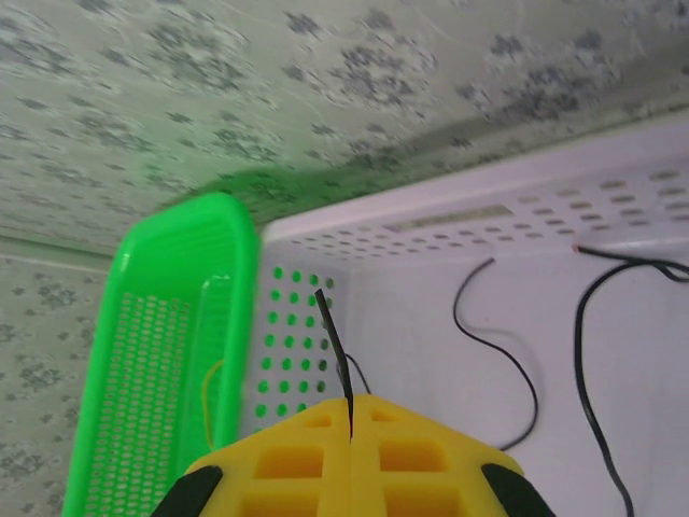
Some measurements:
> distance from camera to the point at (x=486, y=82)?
about 20.2cm
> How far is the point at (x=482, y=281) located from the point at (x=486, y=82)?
about 10.8cm
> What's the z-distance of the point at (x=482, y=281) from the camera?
about 24.5cm
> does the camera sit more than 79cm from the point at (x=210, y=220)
no
